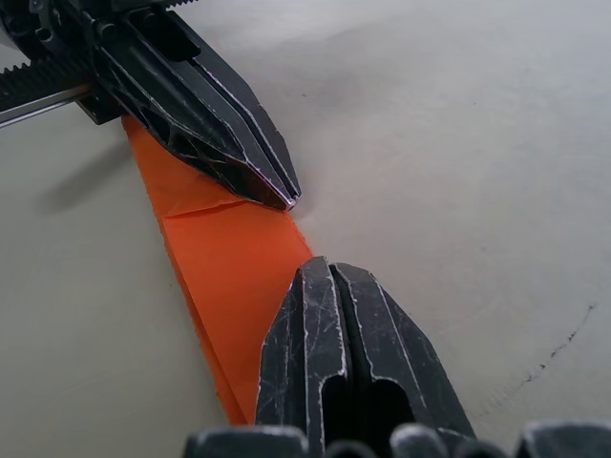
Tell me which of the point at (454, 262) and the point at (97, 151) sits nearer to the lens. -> In the comparison between the point at (454, 262) and the point at (97, 151), the closer to the camera is the point at (454, 262).
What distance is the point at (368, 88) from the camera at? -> From the lens, the point at (368, 88) is about 6.2 in away.
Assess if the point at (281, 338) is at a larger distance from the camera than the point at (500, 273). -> No.
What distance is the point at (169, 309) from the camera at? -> Looking through the camera, the point at (169, 309) is about 4.3 in away.
